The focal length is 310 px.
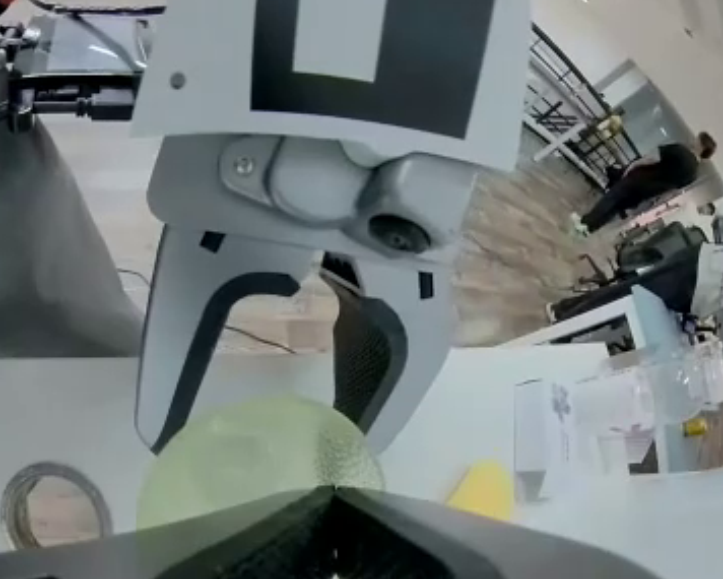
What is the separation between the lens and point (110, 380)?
0.453ft

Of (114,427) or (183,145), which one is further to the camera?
(114,427)

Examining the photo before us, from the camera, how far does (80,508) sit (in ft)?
0.328

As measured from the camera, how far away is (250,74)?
0.072 m

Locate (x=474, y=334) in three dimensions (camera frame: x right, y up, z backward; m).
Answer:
(0.545, -0.204, -1.431)

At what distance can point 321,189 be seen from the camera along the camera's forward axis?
0.332 feet

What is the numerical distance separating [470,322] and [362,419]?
1416mm

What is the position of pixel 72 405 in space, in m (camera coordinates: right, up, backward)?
(-0.163, -0.059, -0.121)

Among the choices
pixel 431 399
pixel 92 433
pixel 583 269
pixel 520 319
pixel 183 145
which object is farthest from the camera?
pixel 583 269

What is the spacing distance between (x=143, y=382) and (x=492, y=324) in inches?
63.90

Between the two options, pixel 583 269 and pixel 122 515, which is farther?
pixel 583 269

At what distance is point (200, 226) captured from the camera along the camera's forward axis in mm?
102

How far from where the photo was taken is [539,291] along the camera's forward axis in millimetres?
1922

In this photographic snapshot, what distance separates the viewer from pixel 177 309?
105mm

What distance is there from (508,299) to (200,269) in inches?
71.73

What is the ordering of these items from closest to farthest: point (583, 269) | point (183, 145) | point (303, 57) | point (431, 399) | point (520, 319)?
point (303, 57) → point (183, 145) → point (431, 399) → point (520, 319) → point (583, 269)

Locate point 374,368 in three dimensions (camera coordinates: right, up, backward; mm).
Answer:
(7, -37, -141)

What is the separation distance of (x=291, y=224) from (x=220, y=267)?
3.1 centimetres

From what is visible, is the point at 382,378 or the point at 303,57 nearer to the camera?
the point at 303,57

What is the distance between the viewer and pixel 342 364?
0.508ft

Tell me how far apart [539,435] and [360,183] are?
274 mm

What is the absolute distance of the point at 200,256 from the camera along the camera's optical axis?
0.106m

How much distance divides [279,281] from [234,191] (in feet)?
0.120
